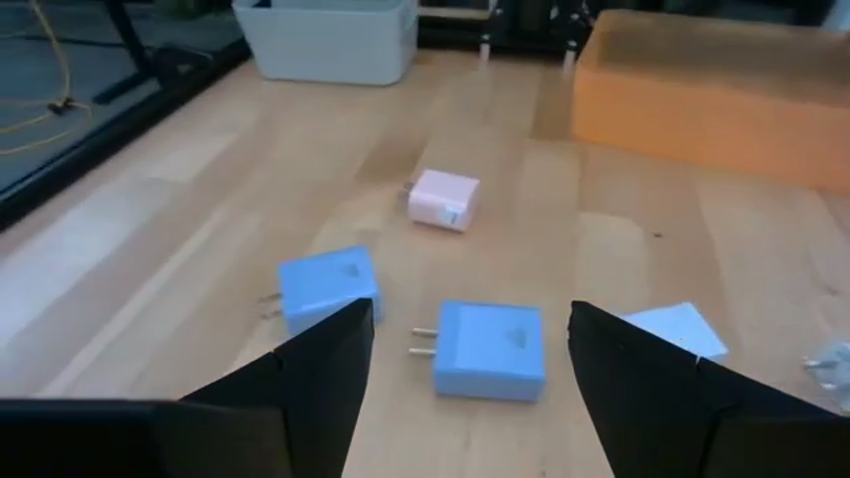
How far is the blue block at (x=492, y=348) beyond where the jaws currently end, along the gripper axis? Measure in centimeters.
9.1 cm
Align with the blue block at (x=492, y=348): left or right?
right
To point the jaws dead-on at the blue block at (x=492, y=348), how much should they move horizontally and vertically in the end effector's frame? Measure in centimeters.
right by 2.2 cm and down by 7.0 cm
